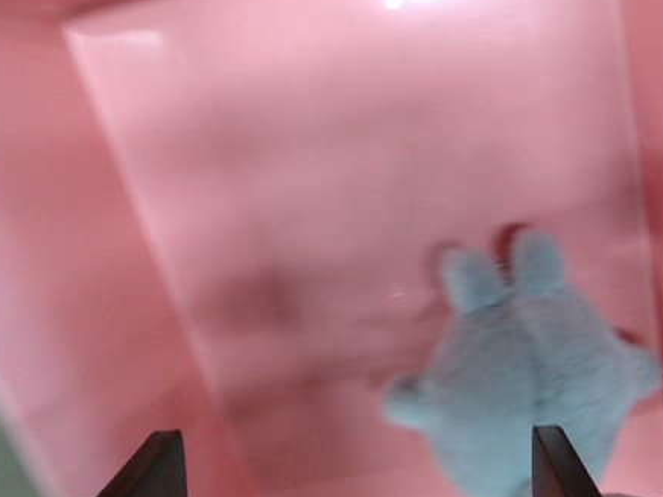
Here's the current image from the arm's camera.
the toy at (523, 382) distance (gripper tips): 8.8 centimeters
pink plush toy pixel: not in this picture
